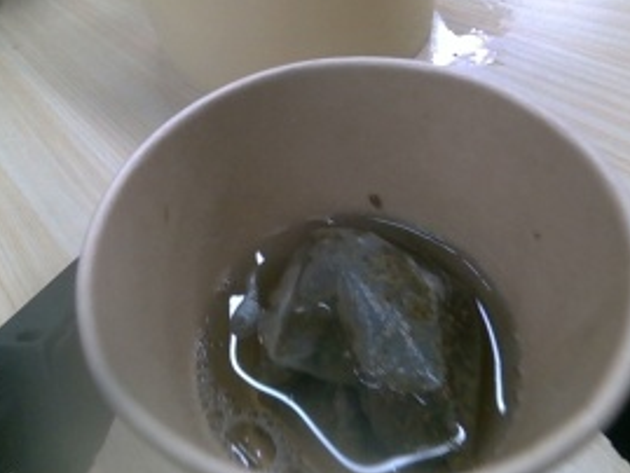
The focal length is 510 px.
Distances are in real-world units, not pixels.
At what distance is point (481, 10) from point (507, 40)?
29 millimetres

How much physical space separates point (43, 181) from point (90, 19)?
134 mm

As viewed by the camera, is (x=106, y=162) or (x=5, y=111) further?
(x=5, y=111)

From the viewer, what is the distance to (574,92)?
0.21m

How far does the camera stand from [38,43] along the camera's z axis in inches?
10.80

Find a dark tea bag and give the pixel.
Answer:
(345,314)

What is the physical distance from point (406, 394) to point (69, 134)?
0.20 meters

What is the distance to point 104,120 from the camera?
0.733 ft

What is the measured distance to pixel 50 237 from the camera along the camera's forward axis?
181 millimetres

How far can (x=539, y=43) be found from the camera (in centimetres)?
23.1

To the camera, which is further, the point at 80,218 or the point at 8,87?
the point at 8,87

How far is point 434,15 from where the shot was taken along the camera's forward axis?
0.25 metres

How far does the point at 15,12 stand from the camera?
30.0cm

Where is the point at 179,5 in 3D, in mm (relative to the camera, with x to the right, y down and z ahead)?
(-53, -90, 195)

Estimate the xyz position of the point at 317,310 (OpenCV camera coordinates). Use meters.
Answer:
(0.000, 0.013, 0.089)

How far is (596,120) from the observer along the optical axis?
196 millimetres

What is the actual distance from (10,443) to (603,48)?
25.4cm

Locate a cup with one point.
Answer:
(359, 139)

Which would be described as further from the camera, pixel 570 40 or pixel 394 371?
pixel 570 40
